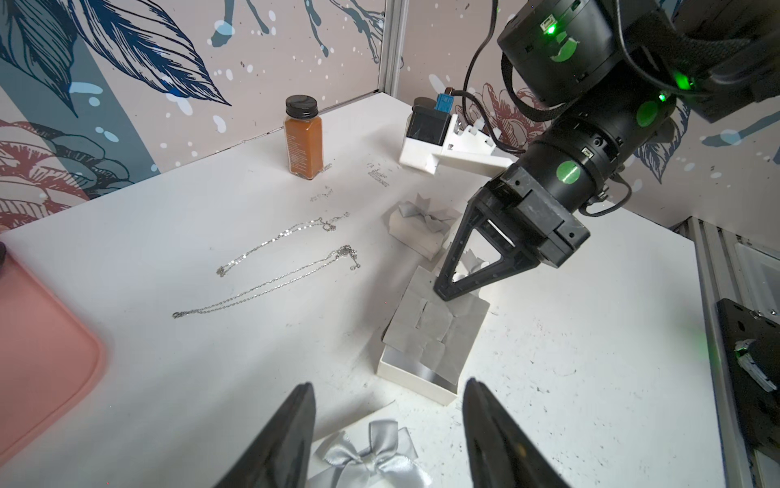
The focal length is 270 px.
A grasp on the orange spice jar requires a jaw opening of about 52 mm.
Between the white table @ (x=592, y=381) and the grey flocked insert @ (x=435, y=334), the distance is 197 mm.
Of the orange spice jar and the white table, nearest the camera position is the white table.
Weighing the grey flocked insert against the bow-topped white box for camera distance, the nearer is the bow-topped white box.
